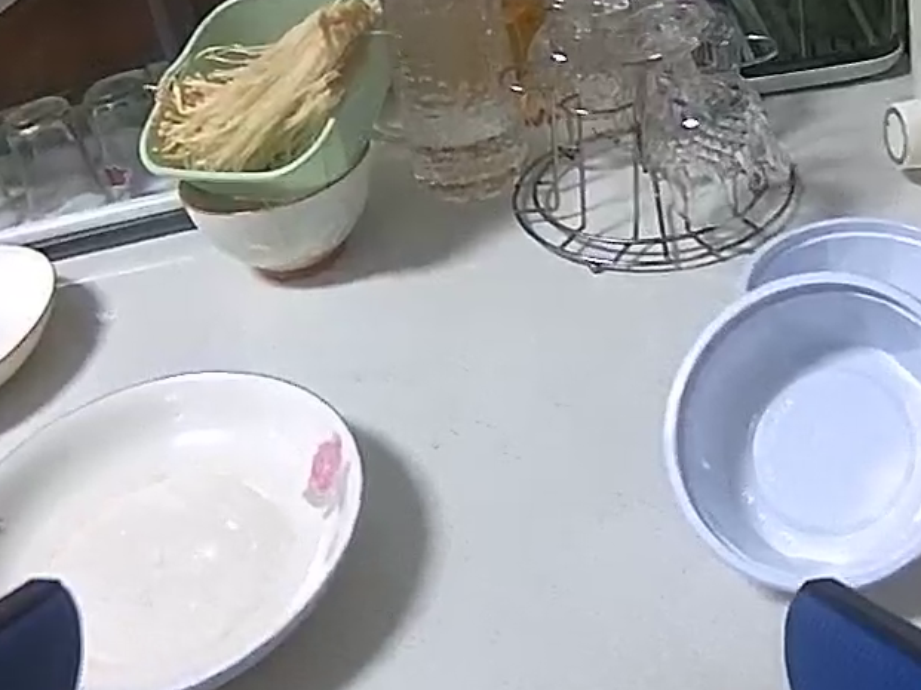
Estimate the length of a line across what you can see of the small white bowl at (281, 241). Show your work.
Actual size ~ 9.1 cm
Opposite edges: (208, 236), (364, 206)
Apparent size = sqrt((364 - 208)**2 + (236 - 206)**2) = 159 px
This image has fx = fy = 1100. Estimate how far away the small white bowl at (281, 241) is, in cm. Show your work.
Distance from the camera = focal length * actual size / apparent size = 1100 * 9.1 / 159 = 63.0 cm
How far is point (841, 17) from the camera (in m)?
0.69
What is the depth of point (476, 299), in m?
0.59
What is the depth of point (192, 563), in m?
0.46
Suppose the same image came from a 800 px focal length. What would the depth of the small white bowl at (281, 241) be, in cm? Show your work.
Distance from the camera = focal length * actual size / apparent size = 800 * 9.1 / 159 = 45.8 cm
